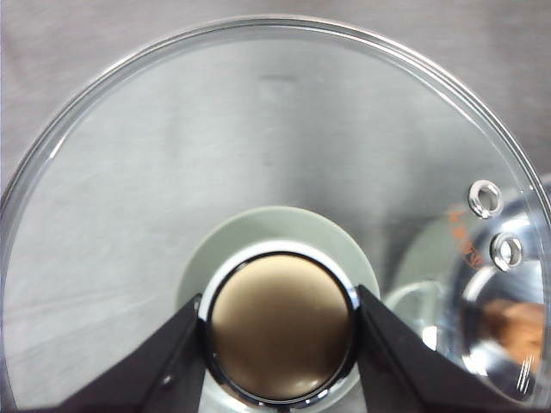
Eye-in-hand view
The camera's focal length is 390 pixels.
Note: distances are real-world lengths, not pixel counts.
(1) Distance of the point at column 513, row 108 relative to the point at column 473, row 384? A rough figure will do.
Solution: 43 cm.
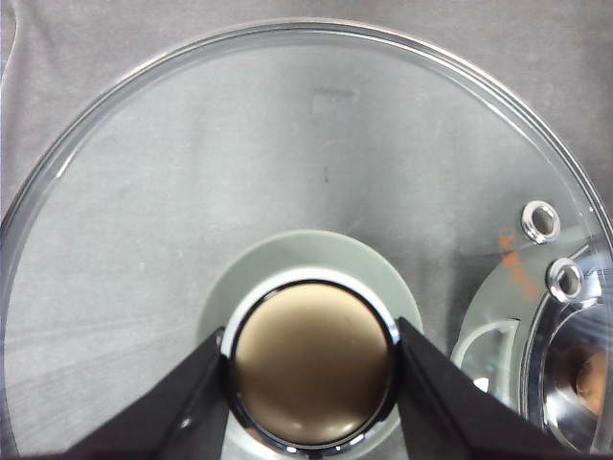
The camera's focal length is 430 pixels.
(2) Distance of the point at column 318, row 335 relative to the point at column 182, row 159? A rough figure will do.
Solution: 38 cm.
